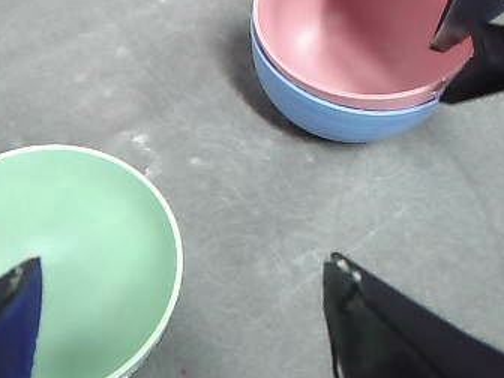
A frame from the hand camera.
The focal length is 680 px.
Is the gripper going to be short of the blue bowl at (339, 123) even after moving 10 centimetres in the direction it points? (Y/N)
Y.

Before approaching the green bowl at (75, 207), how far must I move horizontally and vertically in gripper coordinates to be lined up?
6.8 centimetres left and 11.5 centimetres down.

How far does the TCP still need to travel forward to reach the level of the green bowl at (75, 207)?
About 26.6 centimetres.

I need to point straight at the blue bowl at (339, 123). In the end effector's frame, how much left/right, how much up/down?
10.2 centimetres right and 7.6 centimetres down.

